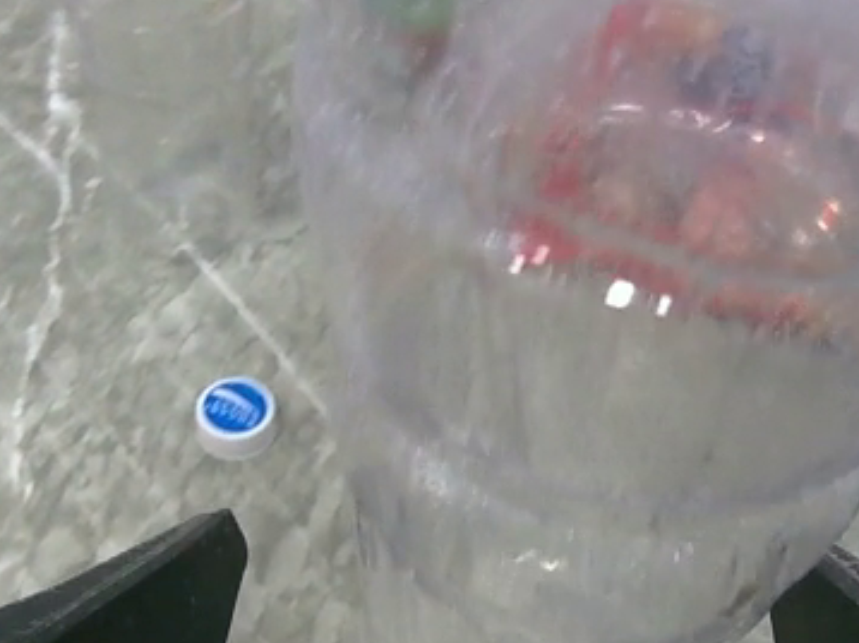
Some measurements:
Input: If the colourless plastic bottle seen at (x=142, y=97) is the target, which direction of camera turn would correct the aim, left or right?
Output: Left.
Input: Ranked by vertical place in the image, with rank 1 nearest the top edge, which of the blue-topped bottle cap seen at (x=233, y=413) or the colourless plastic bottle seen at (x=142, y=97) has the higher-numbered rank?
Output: The blue-topped bottle cap.
